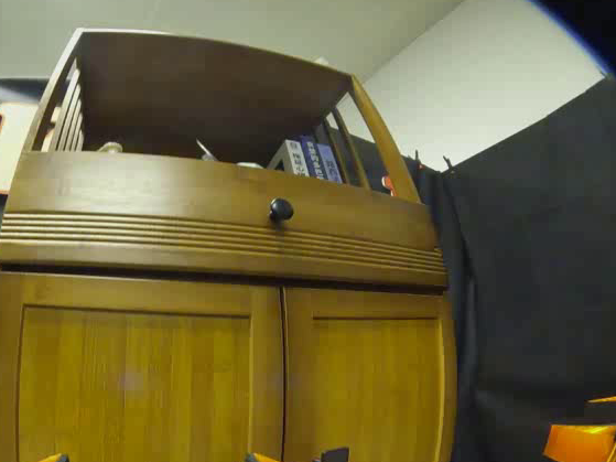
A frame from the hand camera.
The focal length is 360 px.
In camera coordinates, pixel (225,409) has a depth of 25.5cm.
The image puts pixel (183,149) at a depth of 74.6cm.
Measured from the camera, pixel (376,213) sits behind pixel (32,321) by 25.6cm.
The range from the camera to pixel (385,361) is 36.5cm.
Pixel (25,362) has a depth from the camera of 18.3cm.
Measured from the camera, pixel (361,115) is 65.8cm away.
